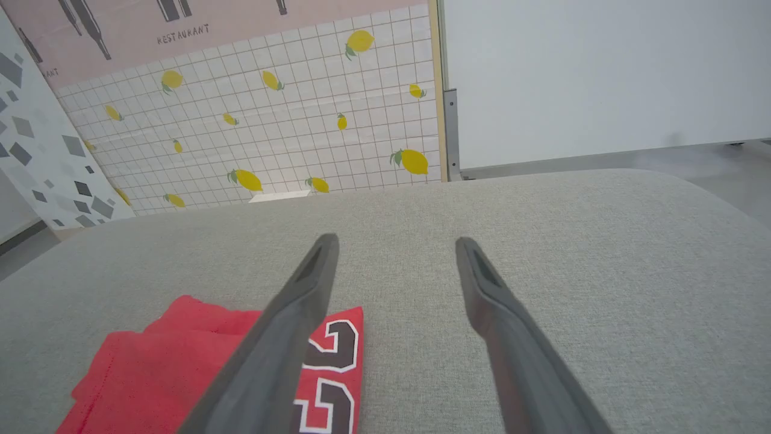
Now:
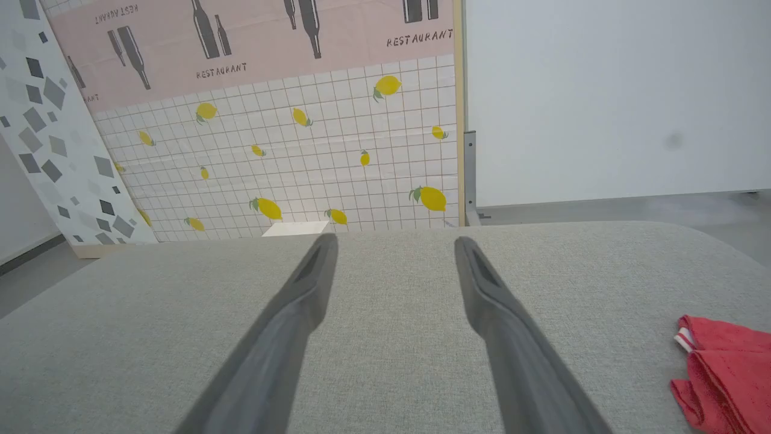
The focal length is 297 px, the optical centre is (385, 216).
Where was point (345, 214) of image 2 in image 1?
[326, 182]
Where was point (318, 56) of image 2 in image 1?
[283, 12]
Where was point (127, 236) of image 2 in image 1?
[108, 217]
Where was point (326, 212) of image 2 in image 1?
[307, 181]
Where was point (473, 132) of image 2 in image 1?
[454, 91]
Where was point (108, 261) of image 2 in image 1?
[78, 238]
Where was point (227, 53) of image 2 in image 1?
[187, 14]
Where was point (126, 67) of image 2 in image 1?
[82, 37]
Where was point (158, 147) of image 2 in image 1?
[126, 122]
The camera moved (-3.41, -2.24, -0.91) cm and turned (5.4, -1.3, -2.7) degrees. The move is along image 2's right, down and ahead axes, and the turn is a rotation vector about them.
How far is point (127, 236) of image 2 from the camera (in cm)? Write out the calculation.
Match in image 1: (108, 217)
Lens distortion: too large to triangulate
Estimated depth ~ 124.9 cm
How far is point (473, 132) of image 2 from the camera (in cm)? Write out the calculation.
Match in image 1: (454, 91)
Lens distortion: small
Corrected for the turn = (454, 91) rotated by (-5.4, 1.3, 2.7) degrees = (464, 126)
Parallax in x = 464 - 473 = -9 px, too small to triangulate
Estimated depth ~ 100.4 cm
